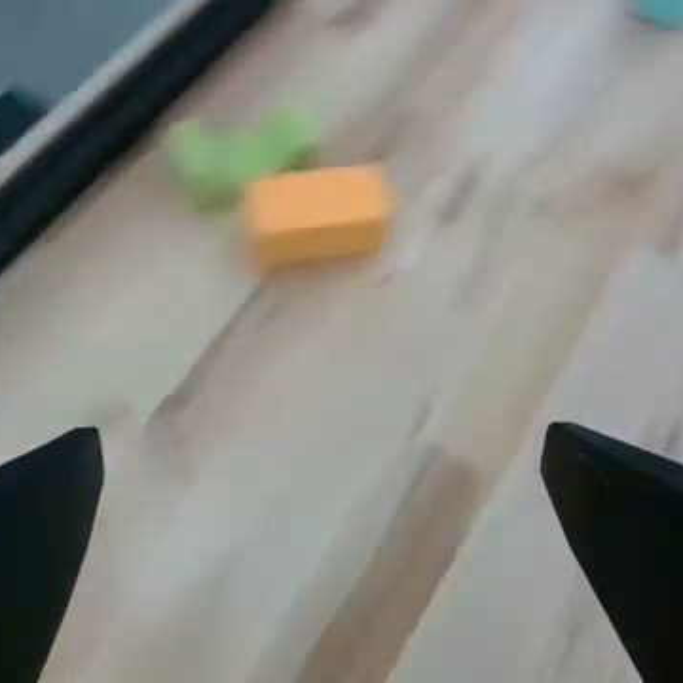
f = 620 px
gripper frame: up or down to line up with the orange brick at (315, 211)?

up

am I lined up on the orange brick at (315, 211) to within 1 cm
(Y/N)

N

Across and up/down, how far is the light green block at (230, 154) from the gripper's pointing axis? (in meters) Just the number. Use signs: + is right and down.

(-0.029, -0.042)

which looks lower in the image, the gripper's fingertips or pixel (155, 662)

pixel (155, 662)

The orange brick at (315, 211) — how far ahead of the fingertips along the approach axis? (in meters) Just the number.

0.171

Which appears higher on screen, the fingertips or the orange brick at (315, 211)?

the orange brick at (315, 211)

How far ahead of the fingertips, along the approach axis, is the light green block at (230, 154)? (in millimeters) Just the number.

224

